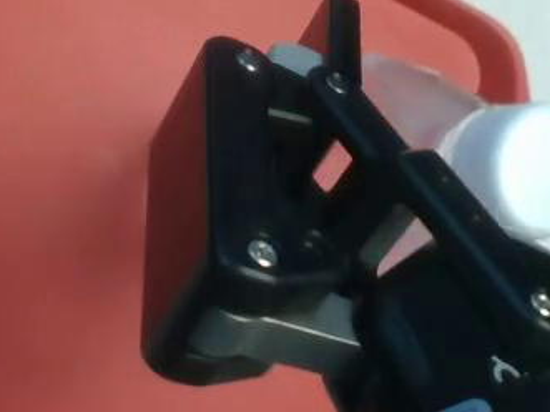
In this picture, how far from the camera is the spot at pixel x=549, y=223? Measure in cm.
It's roughly 22.8cm from the lens.
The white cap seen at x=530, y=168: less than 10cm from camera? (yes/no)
No
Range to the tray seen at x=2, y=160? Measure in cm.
40.3cm from the camera.
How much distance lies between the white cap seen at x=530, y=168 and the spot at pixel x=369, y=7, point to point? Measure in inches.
~10.1in
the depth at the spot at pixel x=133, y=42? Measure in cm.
About 42.5cm.
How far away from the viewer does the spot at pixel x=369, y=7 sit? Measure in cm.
The camera is 46.8cm from the spot at pixel x=369, y=7.
